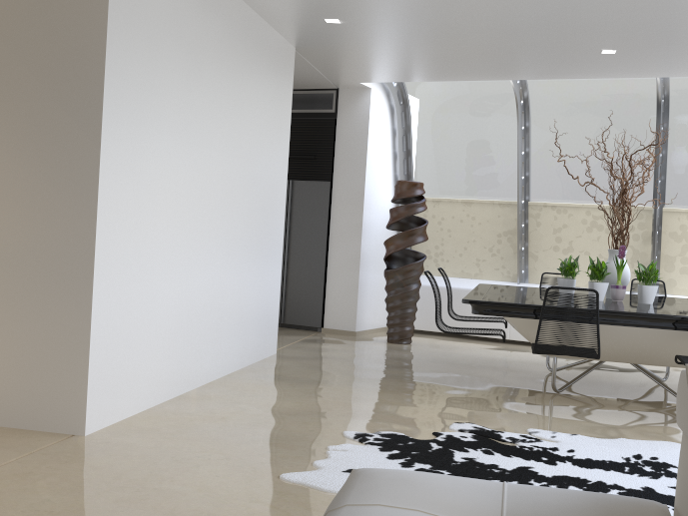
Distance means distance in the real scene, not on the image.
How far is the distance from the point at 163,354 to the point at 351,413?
128cm

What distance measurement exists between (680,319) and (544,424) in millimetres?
1203

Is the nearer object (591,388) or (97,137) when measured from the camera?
(97,137)

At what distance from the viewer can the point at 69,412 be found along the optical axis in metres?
4.72

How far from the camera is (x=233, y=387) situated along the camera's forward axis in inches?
254

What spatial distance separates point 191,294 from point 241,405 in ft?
2.85

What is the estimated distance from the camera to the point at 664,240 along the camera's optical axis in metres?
10.1

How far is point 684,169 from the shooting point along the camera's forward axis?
990cm

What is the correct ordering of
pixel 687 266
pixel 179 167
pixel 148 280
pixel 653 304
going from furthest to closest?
1. pixel 687 266
2. pixel 653 304
3. pixel 179 167
4. pixel 148 280

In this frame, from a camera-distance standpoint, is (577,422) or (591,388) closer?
(577,422)

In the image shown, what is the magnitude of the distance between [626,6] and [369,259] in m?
4.99

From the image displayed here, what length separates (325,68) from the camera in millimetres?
9288

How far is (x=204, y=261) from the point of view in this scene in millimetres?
6328

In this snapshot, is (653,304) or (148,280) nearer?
(148,280)

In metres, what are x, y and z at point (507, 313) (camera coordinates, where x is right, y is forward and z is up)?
(1.17, 6.31, -0.40)

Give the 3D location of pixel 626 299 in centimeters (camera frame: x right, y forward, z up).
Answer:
(248, 775, -37)

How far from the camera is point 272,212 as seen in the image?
7971 mm

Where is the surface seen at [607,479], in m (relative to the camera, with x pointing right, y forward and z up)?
(1.33, 4.44, -1.12)

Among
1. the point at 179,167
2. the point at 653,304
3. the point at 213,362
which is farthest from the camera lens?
the point at 653,304

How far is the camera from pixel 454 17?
271 inches

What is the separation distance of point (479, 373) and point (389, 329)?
210 cm

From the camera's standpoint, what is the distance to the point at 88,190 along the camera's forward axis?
15.4 ft

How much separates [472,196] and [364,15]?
446 cm
